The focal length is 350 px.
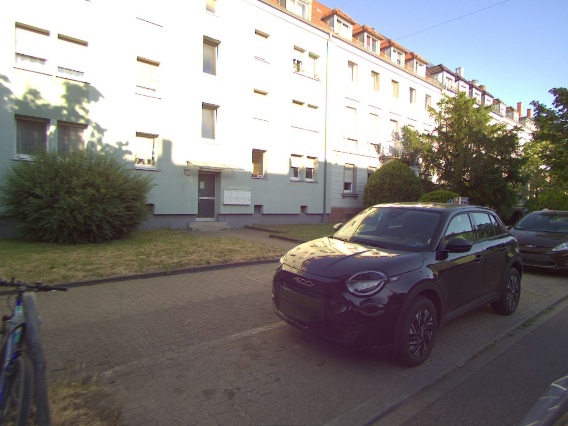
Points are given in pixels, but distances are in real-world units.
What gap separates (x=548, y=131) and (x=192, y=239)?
12372 mm

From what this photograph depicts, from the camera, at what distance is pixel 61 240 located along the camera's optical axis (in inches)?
364

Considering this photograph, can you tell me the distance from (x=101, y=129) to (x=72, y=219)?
4705 mm

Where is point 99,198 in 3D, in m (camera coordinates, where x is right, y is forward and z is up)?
(-5.12, 9.68, 0.38)

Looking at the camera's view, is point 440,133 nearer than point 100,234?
No

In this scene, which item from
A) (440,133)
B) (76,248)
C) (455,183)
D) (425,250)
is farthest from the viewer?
(440,133)

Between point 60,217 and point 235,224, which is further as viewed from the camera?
point 235,224

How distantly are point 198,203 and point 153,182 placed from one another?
2311 millimetres

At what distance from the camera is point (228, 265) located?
772 cm

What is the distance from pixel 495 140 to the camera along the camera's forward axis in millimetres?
18369

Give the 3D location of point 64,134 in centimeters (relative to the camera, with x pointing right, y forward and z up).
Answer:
(-765, 1212, 262)

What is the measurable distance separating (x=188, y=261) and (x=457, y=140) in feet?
66.1

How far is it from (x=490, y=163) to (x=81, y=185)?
22948mm

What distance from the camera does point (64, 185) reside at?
9.44m

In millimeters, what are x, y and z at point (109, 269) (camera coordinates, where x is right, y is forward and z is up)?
(-3203, 6455, -994)

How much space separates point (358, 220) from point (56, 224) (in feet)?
26.3

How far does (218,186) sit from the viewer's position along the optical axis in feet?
52.2

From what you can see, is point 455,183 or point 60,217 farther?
point 455,183

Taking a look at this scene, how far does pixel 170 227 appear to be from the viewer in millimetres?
14288

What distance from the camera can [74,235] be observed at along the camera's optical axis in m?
9.20

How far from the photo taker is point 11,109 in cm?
1077

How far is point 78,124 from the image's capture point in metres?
12.3

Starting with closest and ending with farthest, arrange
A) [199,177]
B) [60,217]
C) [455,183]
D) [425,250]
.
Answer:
[425,250], [60,217], [199,177], [455,183]
